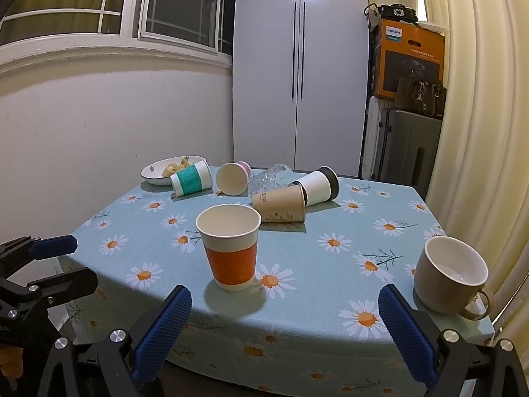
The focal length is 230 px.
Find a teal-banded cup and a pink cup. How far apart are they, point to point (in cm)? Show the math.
Teal-banded cup: at (191, 179), depth ≈ 49.9 cm
Pink cup: at (233, 179), depth ≈ 50.8 cm
Gap in the image plane ≈ 9.8 cm
Depth gap = 50.8 − 49.9 = 0.9 cm
Straight-line distance = √(gap in the image plane² + depth gap²) = √(9.8² + 0.9²) = 9.8 cm
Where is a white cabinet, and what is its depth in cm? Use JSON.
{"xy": [298, 67], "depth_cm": 138.8}
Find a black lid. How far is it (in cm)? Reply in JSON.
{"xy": [332, 181], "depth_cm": 46.6}
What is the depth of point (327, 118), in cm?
154.8
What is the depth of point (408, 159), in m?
1.106
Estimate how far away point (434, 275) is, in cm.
22.1
